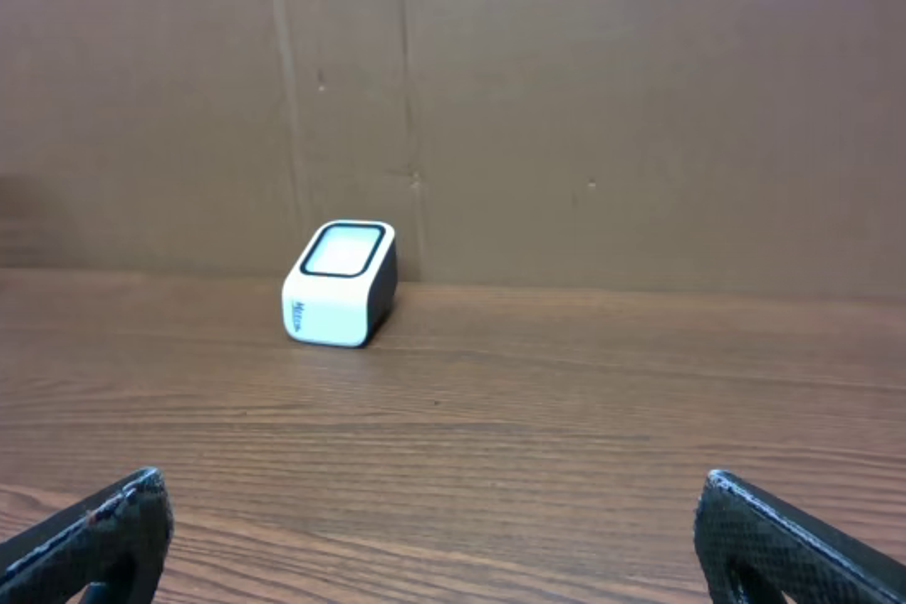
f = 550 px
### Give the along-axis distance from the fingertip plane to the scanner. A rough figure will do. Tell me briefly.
Around 404 mm to go.

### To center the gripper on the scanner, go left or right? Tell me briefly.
From what I can see, left.

